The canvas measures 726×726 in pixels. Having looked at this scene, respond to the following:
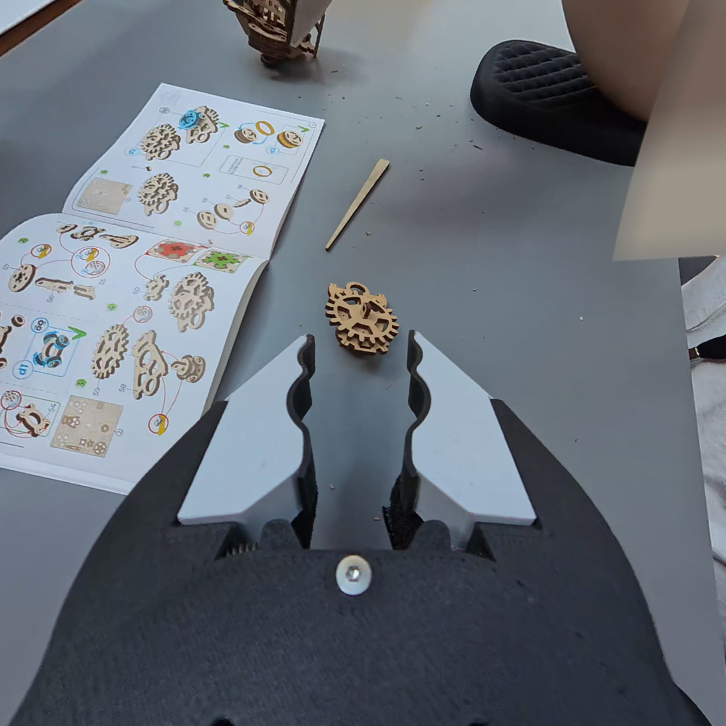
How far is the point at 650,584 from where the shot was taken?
0.16 metres

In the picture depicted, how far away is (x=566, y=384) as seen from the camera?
0.19m

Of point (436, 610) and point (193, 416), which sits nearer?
point (436, 610)

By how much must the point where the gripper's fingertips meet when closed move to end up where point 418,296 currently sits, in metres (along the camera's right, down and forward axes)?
(0.038, -0.031, 0.055)

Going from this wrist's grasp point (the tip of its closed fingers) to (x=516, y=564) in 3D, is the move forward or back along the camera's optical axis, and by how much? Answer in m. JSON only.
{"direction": "back", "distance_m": 0.098}

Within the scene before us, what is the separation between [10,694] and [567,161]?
0.48m

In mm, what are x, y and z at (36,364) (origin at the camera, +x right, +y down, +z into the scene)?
(-171, 1, 160)

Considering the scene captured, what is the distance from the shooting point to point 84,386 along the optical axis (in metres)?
0.16

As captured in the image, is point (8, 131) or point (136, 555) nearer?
point (136, 555)

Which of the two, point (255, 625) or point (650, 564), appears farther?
point (650, 564)

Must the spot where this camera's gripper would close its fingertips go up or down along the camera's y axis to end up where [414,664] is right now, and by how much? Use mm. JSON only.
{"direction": "down", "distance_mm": 55}

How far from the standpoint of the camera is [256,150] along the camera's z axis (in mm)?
243

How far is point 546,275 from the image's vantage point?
225 mm

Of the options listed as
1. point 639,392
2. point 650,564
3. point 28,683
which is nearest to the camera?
point 28,683

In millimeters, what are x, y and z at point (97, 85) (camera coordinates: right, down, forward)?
(-220, -230, 253)

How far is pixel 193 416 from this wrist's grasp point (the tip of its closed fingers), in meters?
0.10

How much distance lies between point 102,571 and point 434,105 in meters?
0.38

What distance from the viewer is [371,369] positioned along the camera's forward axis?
7.30 inches

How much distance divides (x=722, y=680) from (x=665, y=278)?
0.792 feet

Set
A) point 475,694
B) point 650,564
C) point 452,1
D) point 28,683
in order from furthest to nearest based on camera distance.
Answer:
1. point 452,1
2. point 650,564
3. point 28,683
4. point 475,694

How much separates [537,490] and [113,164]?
0.32m

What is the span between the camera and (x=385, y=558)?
5.2cm

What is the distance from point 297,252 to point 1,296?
0.16 m

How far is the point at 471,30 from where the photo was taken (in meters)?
0.34

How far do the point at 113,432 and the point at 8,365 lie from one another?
0.219 feet

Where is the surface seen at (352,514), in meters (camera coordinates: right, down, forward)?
(-0.005, 0.077, 0.156)

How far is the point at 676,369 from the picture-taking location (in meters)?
0.20
